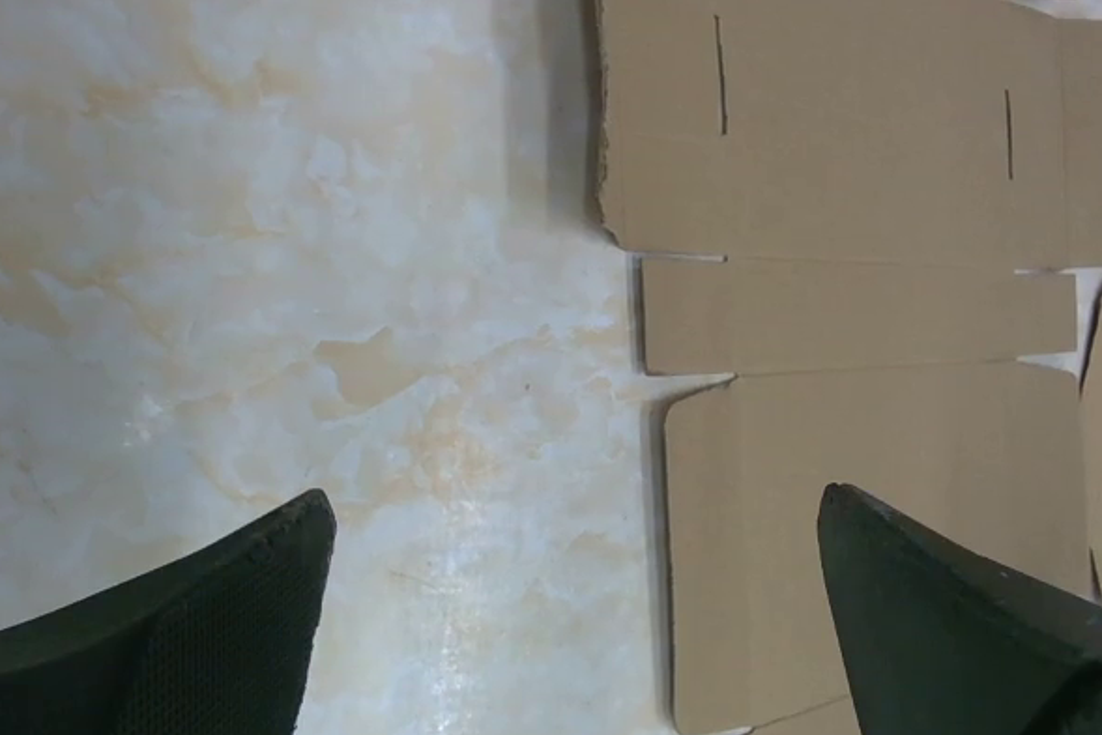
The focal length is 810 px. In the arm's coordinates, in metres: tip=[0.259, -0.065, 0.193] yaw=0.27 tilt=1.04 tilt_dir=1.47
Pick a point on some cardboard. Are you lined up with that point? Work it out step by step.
Cardboard: pixel (745, 317)
Going straight down, the gripper lands at: (329, 480)
Gap right in the image ~ 0.206 m
Gap up in the image ~ 0.080 m
Image right, in the arm's axes = (cos(yaw), sin(yaw)) = (cos(0.27), sin(0.27)) = (0.964, 0.267)
Image up, in the arm's axes = (-sin(yaw), cos(yaw)) = (-0.267, 0.964)
Move = gap right * image right + gap up * image up = 0.206 * (0.964, 0.267) + 0.080 * (-0.267, 0.964) = (0.177, 0.132) m
Target = tip + move = (0.259, -0.065) + (0.177, 0.132) = (0.436, 0.067) m
Distance to move = sqrt(0.177**2 + 0.132**2) = 0.221 m
Lined up (within 0.02 m)? 0.221 >= 0.02, so no
